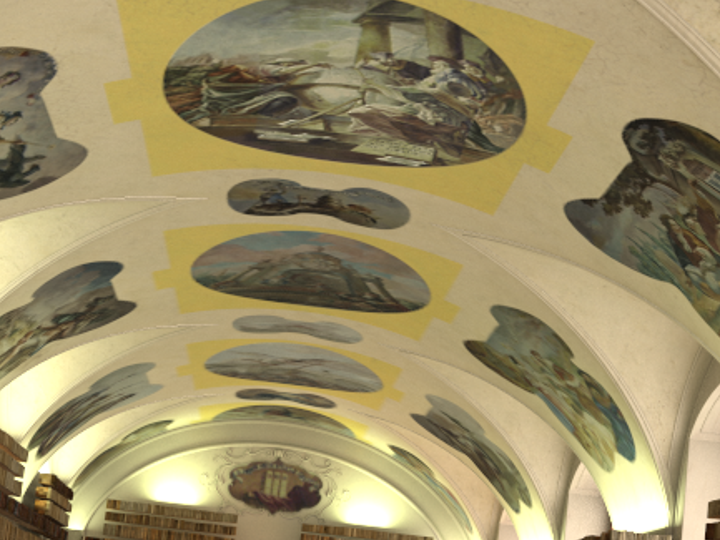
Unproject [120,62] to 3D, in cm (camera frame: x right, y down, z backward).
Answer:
(-237, -204, -1474)

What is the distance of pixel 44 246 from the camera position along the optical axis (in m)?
20.1

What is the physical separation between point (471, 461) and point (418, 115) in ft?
57.1

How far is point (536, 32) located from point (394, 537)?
25.4 meters

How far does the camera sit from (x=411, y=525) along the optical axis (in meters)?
38.3

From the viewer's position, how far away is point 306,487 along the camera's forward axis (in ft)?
126

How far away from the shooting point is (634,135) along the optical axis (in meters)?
14.7

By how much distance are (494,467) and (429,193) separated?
13.7 metres

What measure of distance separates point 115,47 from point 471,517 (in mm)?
24335

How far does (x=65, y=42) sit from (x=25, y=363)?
37.4 ft

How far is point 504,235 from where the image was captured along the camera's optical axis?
19003 millimetres

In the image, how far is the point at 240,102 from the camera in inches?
639

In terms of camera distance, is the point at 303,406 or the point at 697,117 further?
the point at 303,406

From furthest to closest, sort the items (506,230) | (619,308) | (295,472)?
(295,472), (619,308), (506,230)

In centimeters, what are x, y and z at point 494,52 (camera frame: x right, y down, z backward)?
(124, -201, -1421)

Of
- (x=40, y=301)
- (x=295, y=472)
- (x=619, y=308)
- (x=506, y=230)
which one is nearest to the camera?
(x=506, y=230)

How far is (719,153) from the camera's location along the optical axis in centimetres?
1403

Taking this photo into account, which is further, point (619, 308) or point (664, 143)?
point (619, 308)

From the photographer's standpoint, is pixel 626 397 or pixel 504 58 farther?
pixel 626 397

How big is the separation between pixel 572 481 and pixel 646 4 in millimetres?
17445

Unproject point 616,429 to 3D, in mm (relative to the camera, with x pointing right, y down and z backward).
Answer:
(3845, 2411, -22372)

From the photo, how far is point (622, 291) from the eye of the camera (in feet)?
65.3

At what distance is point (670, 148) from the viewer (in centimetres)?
1451
